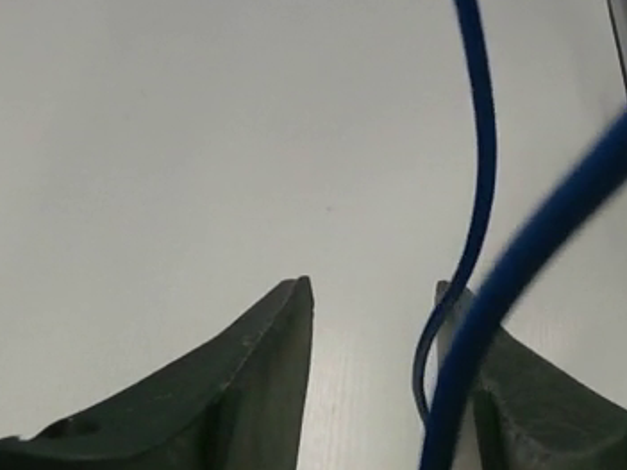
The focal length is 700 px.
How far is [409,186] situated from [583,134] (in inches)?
6.07

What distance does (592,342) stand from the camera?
17.19 inches

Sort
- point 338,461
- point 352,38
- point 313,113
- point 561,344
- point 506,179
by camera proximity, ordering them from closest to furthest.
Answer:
point 338,461
point 561,344
point 506,179
point 313,113
point 352,38

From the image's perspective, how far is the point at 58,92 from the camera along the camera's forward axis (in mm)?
613

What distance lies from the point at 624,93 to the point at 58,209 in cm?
46.5

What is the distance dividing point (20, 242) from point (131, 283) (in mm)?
92

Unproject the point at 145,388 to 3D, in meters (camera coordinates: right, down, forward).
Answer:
(-0.021, 0.019, 0.092)

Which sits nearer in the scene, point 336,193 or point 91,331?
point 91,331

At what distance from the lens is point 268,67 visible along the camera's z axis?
61.8 cm

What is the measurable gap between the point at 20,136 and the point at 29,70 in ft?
0.269

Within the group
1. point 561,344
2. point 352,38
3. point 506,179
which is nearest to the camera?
point 561,344

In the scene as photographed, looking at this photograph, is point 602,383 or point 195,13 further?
point 195,13

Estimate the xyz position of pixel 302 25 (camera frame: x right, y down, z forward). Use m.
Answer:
(-0.009, -0.195, 0.651)

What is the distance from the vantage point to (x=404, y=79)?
23.57 inches

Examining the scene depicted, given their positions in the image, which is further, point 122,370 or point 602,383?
point 122,370

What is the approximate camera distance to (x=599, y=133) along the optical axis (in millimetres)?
545

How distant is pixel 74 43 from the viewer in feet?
2.142

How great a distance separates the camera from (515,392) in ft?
0.271

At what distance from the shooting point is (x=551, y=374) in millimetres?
89

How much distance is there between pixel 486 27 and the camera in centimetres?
63.6

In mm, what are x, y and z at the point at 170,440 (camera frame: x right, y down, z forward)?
(-14, 20, 70)

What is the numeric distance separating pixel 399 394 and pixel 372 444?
0.115ft
